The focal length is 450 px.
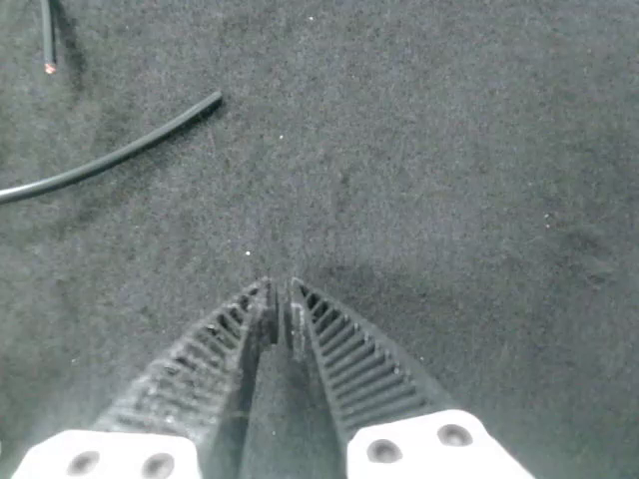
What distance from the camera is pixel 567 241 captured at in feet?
0.461

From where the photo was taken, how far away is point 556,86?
5.79 inches

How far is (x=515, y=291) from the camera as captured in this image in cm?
13.9

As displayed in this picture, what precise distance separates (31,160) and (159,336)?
6.9 centimetres

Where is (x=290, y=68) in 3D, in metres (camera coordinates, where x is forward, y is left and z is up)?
(0.146, 0.008, 0.053)

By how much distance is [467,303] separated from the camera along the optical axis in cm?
13.9

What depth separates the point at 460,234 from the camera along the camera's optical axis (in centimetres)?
13.8

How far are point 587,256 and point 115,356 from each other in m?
0.145

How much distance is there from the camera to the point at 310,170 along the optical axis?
0.463 ft

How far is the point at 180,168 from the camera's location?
0.141m

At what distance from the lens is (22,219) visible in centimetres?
14.0

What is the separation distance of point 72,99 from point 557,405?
17.6 centimetres

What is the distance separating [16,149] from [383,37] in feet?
0.405

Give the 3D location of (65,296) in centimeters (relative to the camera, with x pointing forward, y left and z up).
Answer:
(13.6, 7.4, -1.9)

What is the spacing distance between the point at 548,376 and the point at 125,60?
0.541 feet

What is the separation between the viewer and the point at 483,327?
5.47 inches

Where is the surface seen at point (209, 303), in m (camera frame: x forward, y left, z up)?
(0.137, 0.032, -0.021)

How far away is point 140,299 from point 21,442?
2.04 inches
